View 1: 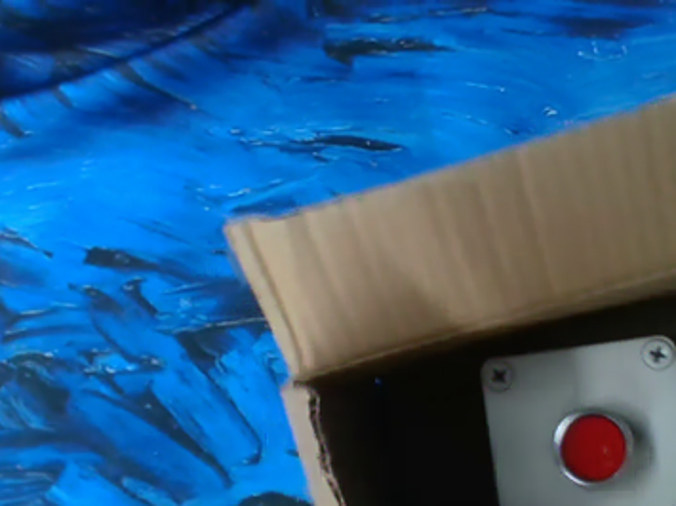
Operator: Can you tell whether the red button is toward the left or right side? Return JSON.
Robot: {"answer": "right"}
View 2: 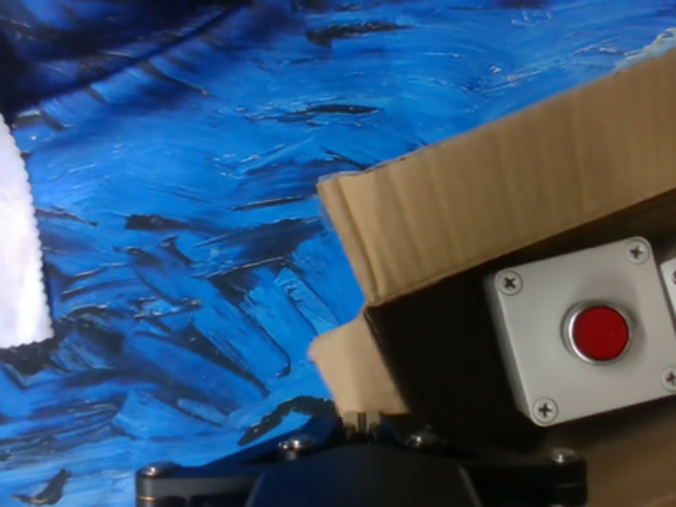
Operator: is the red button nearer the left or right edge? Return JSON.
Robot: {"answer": "right"}
